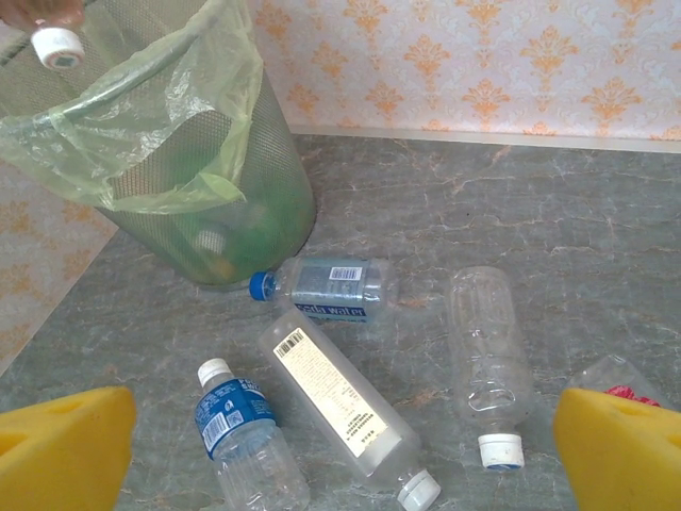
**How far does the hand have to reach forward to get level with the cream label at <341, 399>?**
about 0.187 m

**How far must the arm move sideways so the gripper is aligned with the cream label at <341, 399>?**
left: 0.004 m

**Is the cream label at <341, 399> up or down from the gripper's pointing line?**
down

